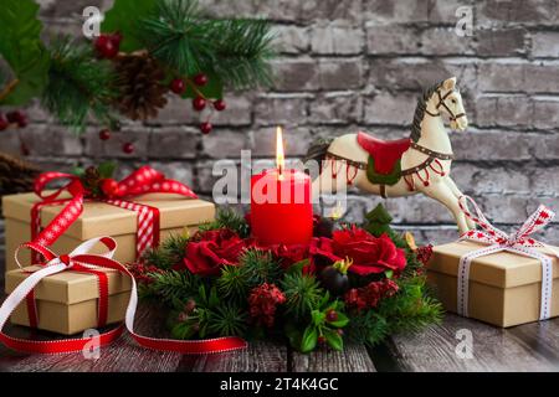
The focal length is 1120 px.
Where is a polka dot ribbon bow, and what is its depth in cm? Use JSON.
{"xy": [116, 199], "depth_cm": 139.7}
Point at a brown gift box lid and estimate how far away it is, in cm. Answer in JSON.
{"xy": [70, 284], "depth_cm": 114.8}
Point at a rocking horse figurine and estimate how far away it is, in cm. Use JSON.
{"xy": [400, 155], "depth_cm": 134.5}
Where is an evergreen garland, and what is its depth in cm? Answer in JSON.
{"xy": [292, 293], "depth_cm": 110.9}
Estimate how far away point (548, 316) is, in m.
1.231
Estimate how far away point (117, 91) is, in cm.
152.1
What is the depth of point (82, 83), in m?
1.451
